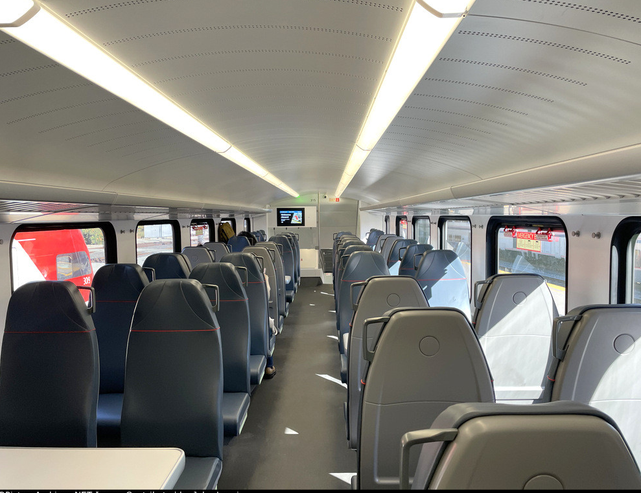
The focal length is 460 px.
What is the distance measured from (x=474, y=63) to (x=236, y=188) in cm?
782

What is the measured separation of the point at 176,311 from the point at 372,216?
16999mm

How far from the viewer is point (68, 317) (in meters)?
2.92

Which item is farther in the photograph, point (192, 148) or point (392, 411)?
point (192, 148)

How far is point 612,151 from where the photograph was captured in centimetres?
193

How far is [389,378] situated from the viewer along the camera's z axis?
7.34 feet

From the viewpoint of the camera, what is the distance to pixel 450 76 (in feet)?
8.63

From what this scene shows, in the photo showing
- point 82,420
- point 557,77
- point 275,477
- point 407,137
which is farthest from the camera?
point 407,137

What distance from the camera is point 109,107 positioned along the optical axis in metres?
2.98

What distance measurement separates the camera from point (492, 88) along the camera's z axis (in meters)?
2.62

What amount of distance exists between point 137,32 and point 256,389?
461 centimetres

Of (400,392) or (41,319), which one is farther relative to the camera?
(41,319)

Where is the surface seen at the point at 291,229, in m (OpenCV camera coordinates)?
(-1.18, -0.70, 19.07)

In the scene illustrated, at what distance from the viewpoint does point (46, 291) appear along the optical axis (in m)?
2.94

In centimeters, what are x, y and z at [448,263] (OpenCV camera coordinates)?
(153, 20, 548)

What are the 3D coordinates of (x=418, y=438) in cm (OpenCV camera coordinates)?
(23, 44, 105)

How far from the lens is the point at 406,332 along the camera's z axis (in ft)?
7.25

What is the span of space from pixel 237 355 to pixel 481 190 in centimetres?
264

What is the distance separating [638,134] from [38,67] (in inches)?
115

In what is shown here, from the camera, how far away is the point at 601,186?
2.45 m

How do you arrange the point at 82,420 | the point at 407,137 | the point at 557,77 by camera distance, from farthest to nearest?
the point at 407,137 > the point at 82,420 > the point at 557,77

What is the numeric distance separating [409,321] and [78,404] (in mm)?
2154

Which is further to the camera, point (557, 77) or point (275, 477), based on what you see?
point (275, 477)
